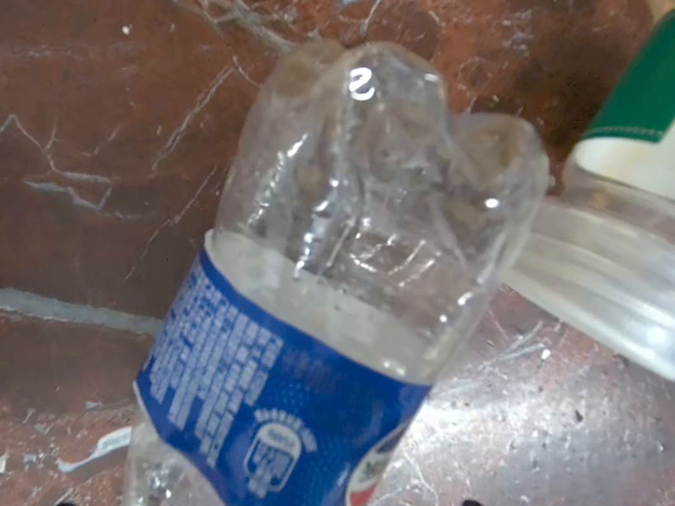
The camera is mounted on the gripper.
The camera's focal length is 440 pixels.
1. Is it more than 7 cm from the camera to the surface at (156, 324)?
yep
2. quick check: the surface at (231, 345) or the surface at (509, 465) closer to cam?
the surface at (231, 345)
3. Tell me whether the surface at (275, 433) is closer to the camera than the surface at (198, 172).
yep
4. What is the true 3D distance from the surface at (618, 74) to the surface at (156, 324) in cm?
13.8 cm
5. In this picture, how far from the camera is the surface at (618, 74) in cm?
12.7 cm
6. Tell me the distance between the camera and the surface at (146, 91). (in cm)
11.4 cm
7. Measure the surface at (198, 172) to the surface at (509, 465), straight line. (in cm)
12.3 cm
